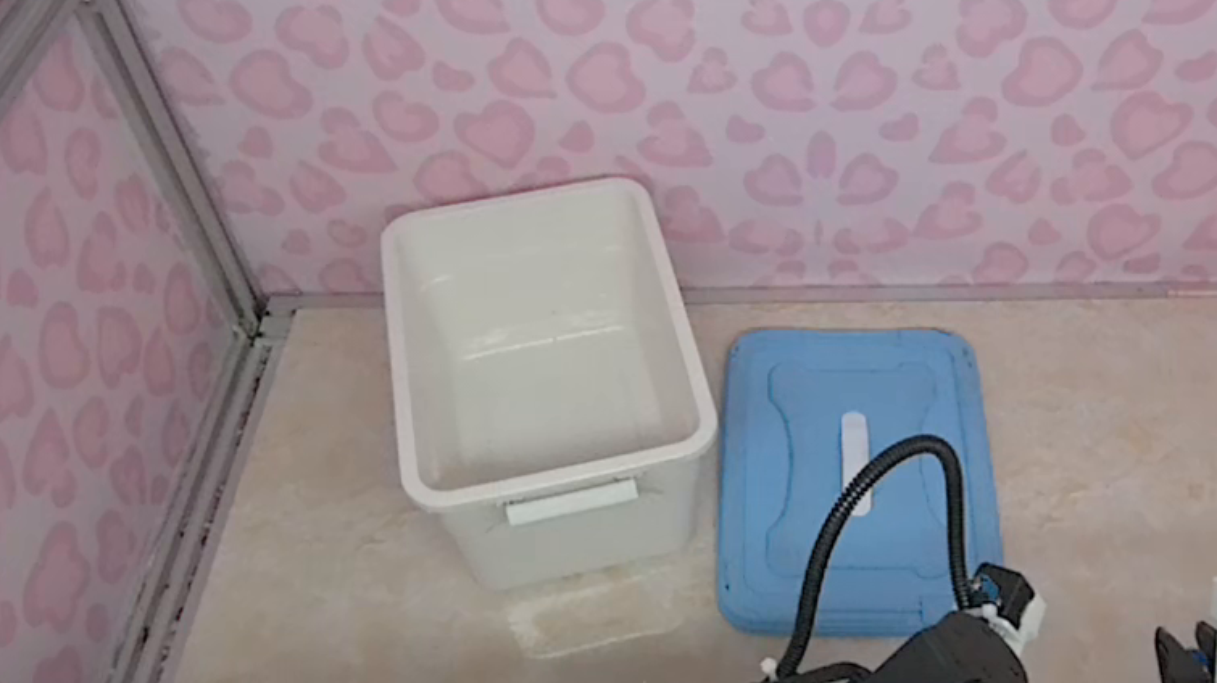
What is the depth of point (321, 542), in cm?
105.4
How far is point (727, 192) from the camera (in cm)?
117.7
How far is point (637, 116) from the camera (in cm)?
110.7
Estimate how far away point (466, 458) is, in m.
1.100
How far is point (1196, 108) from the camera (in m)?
1.105
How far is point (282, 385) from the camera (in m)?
1.188
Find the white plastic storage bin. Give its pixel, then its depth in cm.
(548, 392), 115.4 cm
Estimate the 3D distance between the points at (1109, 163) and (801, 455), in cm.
40.9
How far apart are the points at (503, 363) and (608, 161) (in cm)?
21.7
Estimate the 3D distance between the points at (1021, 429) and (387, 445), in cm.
56.8
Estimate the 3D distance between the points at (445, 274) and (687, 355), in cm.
29.3
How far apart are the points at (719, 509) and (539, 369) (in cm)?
23.9
